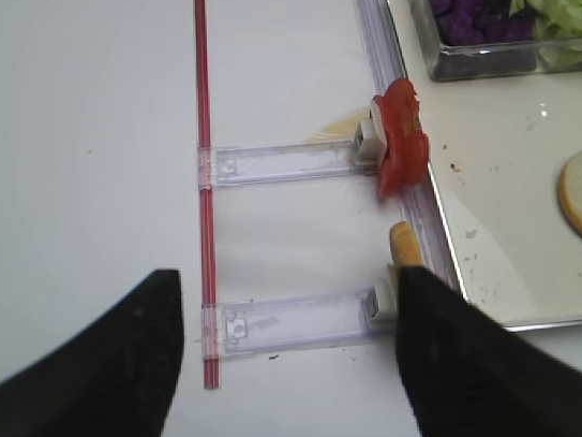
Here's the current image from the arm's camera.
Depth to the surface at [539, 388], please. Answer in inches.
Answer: 2.8 in
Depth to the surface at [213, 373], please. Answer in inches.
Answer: 15.0 in
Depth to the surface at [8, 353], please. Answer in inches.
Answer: 15.2 in
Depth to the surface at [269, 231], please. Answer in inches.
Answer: 16.7 in
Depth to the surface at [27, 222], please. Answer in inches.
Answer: 16.8 in
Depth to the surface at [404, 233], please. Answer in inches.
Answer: 13.1 in
